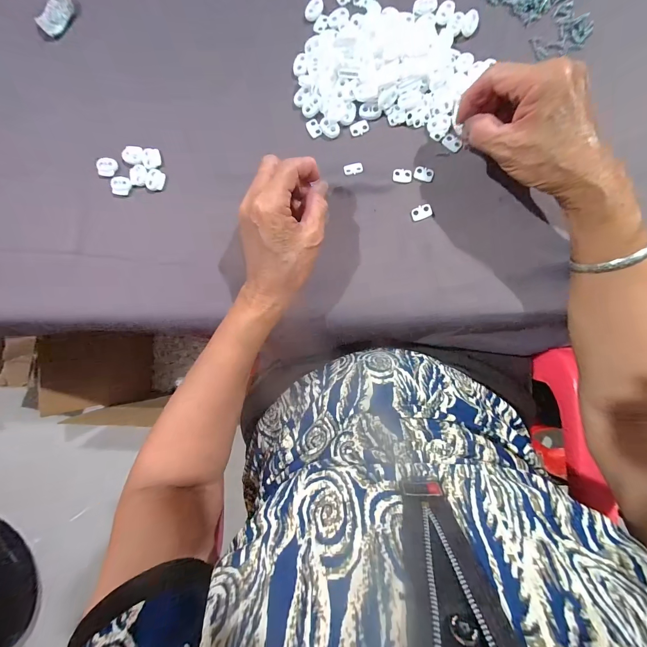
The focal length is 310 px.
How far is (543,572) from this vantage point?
0.529 feet

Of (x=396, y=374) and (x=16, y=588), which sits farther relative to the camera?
(x=16, y=588)

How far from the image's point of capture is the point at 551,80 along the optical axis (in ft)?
0.694

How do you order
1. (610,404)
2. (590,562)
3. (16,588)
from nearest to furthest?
(590,562)
(610,404)
(16,588)

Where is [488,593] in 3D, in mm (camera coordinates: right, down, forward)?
(83, 136, 154)

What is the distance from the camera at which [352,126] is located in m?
0.311

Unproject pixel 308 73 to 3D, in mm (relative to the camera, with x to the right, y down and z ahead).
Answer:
(-15, -257, 314)

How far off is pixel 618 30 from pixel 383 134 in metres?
0.357

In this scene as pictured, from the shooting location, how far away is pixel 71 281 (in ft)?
2.884

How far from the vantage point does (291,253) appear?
255mm

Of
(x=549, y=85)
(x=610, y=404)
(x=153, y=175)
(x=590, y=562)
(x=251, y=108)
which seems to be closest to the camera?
(x=590, y=562)

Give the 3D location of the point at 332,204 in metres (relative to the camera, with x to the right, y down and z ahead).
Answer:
(0.009, -0.121, 0.309)

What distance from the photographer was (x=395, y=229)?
0.308 meters

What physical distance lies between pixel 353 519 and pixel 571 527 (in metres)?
0.137

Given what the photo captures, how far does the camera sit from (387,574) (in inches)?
6.27

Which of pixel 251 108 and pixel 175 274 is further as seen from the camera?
pixel 175 274

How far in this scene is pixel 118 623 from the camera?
0.573 feet

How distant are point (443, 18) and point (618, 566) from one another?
460 millimetres

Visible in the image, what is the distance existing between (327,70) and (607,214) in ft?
0.910

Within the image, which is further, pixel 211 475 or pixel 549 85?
pixel 211 475

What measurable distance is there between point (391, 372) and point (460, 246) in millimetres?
143

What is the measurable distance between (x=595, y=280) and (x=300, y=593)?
0.309m

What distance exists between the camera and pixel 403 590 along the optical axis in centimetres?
15.6
